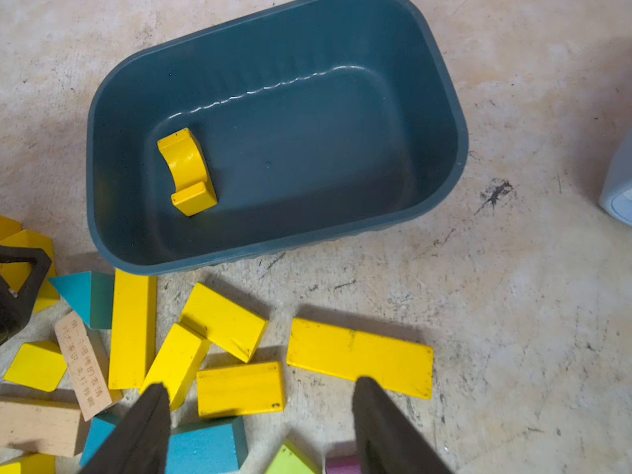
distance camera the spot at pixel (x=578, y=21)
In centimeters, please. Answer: Around 30.2 centimeters
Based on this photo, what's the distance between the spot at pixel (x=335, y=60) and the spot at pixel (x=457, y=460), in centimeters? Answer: Around 28.2 centimeters
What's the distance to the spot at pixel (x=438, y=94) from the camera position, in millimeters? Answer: Around 224 millimeters
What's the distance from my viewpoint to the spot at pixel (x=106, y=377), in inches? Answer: Around 9.0 inches
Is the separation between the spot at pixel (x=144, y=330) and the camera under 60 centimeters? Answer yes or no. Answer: Yes
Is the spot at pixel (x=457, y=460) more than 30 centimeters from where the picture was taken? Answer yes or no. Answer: No
